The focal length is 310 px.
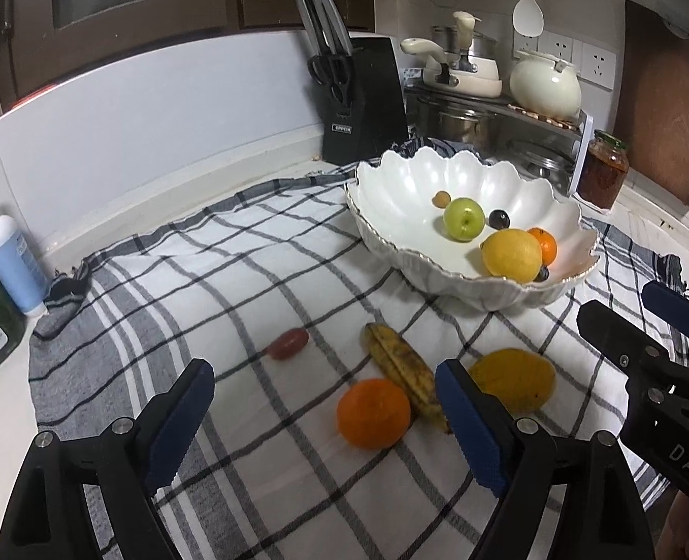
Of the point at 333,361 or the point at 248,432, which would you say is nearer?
the point at 248,432

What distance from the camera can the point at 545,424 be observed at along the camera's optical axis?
183mm

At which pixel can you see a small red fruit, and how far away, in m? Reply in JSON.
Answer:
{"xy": [288, 343], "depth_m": 0.231}

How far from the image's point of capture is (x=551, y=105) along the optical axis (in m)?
0.429

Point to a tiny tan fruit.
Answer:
(441, 198)

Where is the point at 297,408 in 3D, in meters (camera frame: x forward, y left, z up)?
(0.204, 0.032, -0.090)

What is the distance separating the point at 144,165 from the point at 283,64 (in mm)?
279

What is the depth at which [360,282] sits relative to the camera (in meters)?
0.302

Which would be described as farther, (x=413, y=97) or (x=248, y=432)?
(x=413, y=97)

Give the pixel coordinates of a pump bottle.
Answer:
[11, 258]

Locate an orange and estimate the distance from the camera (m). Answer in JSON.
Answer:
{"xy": [372, 413], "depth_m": 0.169}

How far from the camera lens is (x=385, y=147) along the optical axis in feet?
1.730

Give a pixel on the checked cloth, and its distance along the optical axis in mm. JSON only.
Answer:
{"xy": [237, 258], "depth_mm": 325}

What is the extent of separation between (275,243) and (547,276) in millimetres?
301

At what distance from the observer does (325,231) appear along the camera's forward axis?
0.367 metres

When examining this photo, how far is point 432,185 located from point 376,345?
0.271 m

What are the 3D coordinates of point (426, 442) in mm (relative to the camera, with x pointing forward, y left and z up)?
(183, -56, -108)

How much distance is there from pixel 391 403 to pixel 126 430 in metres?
0.146

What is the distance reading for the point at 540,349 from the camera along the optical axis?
9.28 inches

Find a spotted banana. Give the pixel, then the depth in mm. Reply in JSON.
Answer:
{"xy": [403, 373], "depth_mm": 199}

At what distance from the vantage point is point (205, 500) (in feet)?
0.484

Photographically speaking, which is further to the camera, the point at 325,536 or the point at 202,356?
the point at 202,356

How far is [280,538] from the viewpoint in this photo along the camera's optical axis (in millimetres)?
135
